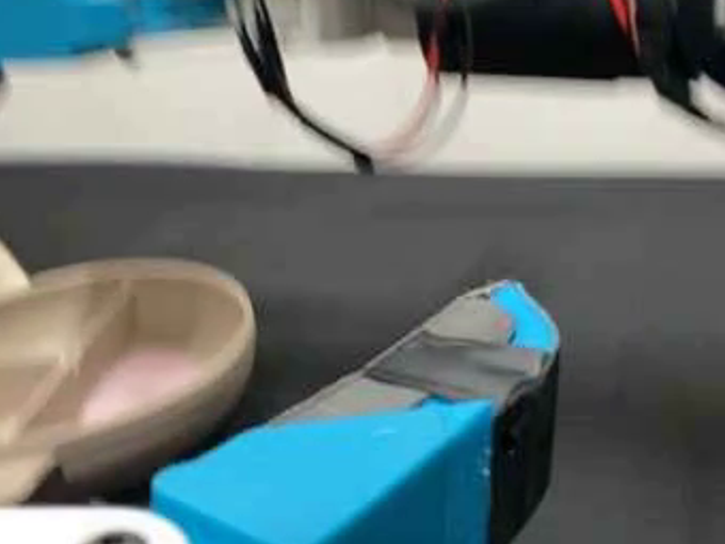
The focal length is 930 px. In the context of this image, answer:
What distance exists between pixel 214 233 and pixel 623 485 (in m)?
0.425

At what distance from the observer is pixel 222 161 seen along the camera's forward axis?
0.915 metres

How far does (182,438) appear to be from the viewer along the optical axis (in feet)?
1.457

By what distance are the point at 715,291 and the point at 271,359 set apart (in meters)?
0.271

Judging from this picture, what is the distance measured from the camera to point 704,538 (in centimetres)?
38.3

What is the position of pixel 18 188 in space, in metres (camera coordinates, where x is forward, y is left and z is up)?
(0.898, 0.328, 0.080)

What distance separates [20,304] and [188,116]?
385 millimetres

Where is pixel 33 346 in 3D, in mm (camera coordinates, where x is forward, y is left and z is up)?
(567, 196, -44)

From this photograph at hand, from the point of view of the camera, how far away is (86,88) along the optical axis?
940 millimetres

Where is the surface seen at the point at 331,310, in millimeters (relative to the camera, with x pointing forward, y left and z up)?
(604, 20, -25)

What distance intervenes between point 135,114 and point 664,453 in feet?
2.175

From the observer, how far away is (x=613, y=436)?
0.449 m

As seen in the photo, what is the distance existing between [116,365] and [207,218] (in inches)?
9.91

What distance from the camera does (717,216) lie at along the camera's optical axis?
2.174 ft

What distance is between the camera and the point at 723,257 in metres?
0.604

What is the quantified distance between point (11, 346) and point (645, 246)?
40.9cm

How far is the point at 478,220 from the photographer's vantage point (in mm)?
706

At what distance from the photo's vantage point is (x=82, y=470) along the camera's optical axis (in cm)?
41.8
